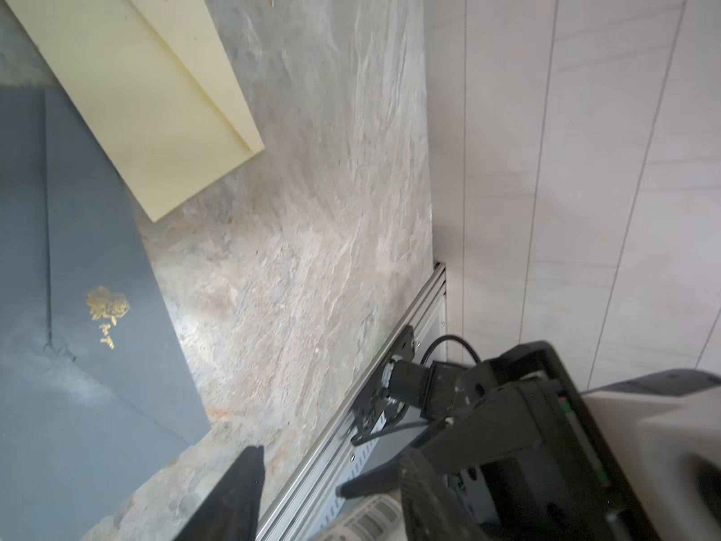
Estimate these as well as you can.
the metal rail at x=336, y=429 camera depth (cm)	39
the surface at x=105, y=227 camera depth (cm)	16
distance camera to the surface at x=549, y=103 (cm)	53
the metal rail at x=336, y=429 ↔ the surface at x=105, y=227 distance (cm)	34
the surface at x=437, y=523 range from camera (cm)	7
depth of the surface at x=556, y=309 (cm)	65
camera range to the surface at x=476, y=66 (cm)	55
